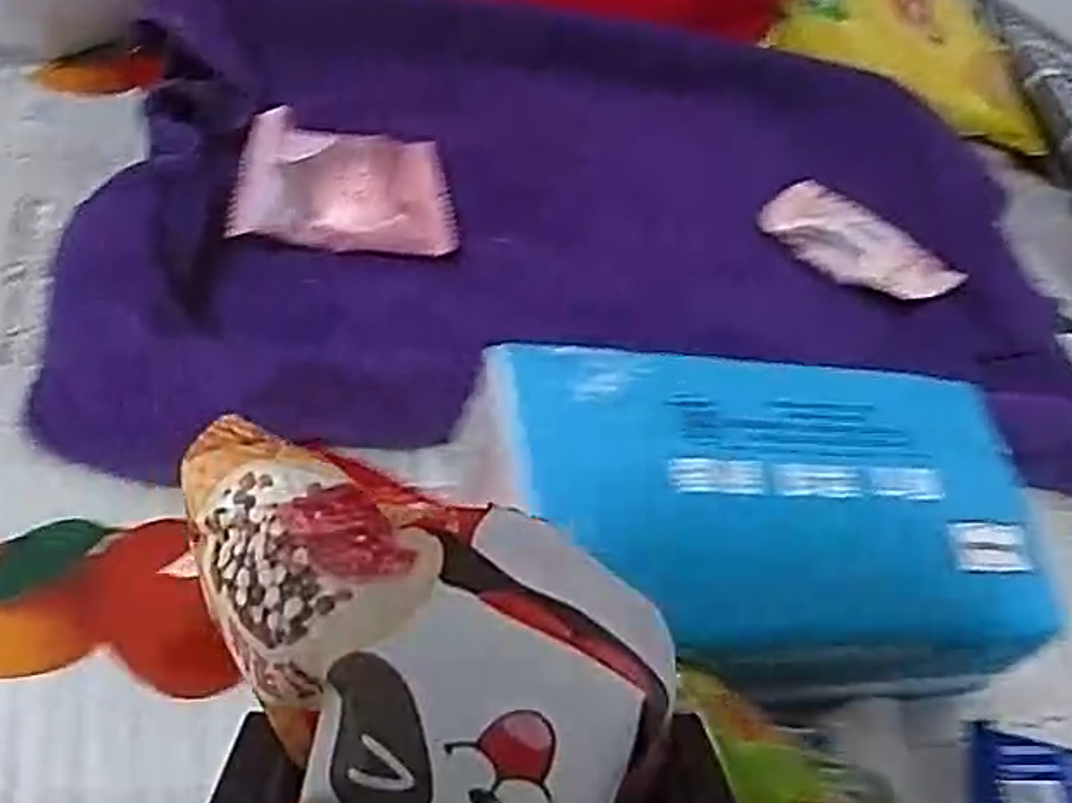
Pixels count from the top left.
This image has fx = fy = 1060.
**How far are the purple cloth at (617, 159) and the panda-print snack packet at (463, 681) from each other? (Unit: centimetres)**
35.9 centimeters

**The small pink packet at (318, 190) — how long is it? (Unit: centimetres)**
7.1 centimeters

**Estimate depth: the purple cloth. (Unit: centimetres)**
41.5 centimeters

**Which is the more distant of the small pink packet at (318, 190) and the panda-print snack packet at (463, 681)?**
The small pink packet

